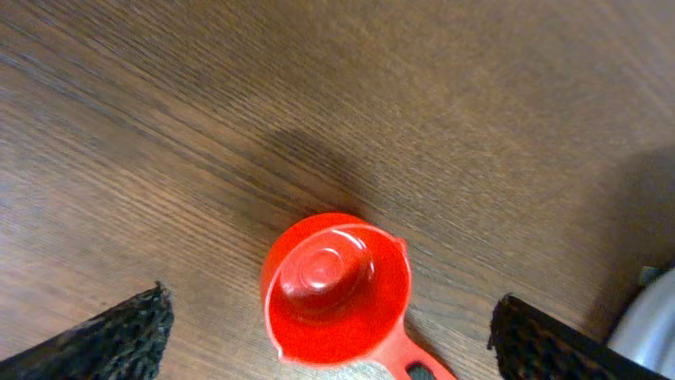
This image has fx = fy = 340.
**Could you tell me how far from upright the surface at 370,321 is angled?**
Approximately 31 deg.

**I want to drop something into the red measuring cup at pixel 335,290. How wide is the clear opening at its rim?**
Approximately 5.4 centimeters.

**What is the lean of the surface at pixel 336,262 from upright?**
Approximately 77 deg.

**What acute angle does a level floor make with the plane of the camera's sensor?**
Approximately 15 deg.

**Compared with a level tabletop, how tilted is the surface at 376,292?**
Approximately 64 deg.

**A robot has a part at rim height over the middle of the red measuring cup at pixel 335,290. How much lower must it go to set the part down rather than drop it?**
Approximately 2.5 centimeters.

